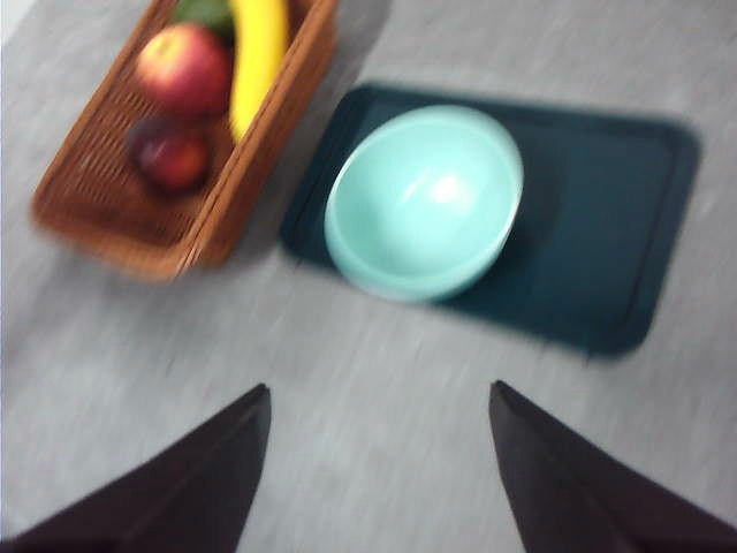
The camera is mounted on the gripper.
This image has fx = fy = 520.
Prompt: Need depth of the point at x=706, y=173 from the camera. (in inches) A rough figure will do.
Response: 13 inches or so.

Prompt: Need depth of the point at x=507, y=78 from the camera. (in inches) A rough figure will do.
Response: 16 inches or so.

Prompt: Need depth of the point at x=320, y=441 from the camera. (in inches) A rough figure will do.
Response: 13 inches or so.

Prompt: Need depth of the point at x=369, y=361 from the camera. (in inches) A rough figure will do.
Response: 14 inches or so.

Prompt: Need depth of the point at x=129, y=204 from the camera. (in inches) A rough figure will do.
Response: 19 inches or so.

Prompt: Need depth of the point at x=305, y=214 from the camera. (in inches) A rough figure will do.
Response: 16 inches or so.

